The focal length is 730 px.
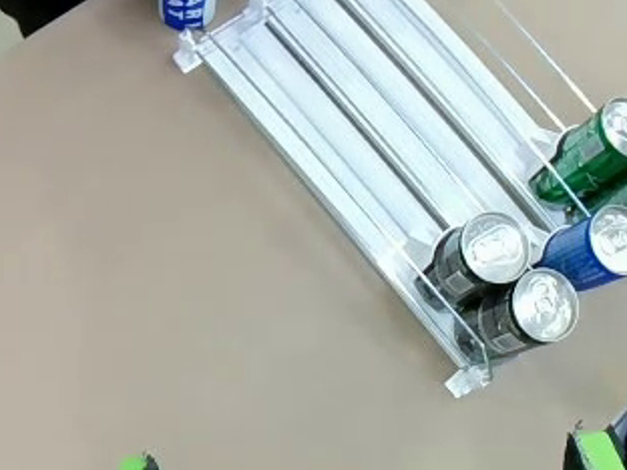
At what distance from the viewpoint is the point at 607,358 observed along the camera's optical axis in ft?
2.032

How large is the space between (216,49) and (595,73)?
15.16 inches

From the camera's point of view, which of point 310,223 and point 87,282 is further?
point 310,223

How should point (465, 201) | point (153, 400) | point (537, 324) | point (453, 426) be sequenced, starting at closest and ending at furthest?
1. point (537, 324)
2. point (153, 400)
3. point (453, 426)
4. point (465, 201)

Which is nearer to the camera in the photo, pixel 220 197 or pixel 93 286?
pixel 93 286

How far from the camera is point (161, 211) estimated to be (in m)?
0.582

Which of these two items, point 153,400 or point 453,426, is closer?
point 153,400

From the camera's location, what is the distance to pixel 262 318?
0.573 m

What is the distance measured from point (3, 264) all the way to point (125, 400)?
0.148 meters

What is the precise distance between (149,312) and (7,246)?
0.130 m

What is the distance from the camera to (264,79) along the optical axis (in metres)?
0.624

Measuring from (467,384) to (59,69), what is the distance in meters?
0.440

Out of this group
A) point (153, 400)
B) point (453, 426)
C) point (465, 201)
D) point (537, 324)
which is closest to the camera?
point (537, 324)

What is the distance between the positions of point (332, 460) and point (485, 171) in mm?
285

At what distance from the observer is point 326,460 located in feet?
1.810

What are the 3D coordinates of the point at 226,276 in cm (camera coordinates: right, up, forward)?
(-7.0, -3.3, 57.7)

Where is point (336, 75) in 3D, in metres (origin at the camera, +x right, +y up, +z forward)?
(0.021, 0.142, 0.639)

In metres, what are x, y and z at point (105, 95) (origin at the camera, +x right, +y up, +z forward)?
(-0.178, 0.120, 0.600)

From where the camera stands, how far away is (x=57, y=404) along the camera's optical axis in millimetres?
526

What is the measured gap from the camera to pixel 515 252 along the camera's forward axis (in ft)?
1.599

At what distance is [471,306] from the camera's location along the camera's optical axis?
534 millimetres

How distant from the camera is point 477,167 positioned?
2.092 ft

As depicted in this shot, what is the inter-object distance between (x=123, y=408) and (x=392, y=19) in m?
0.424
